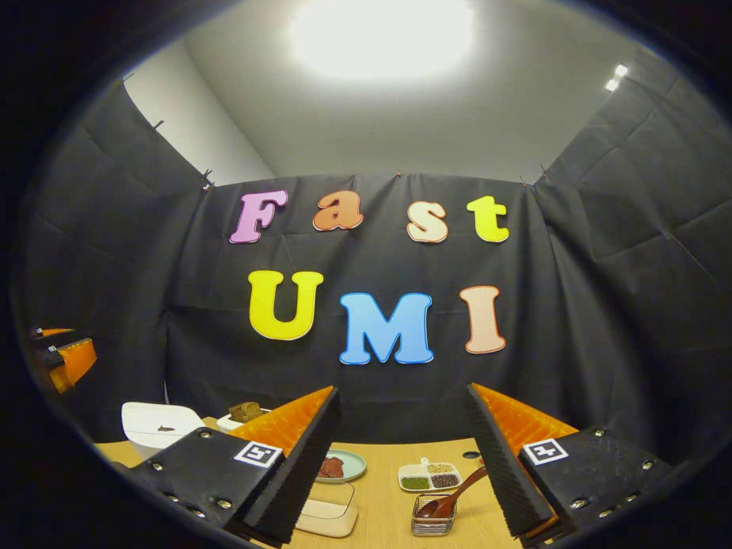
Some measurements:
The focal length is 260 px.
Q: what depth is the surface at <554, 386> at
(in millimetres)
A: It's 700 mm away.
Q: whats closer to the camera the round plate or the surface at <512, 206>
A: The round plate is closest.
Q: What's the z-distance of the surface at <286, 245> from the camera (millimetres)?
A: 1104 mm, roughly.
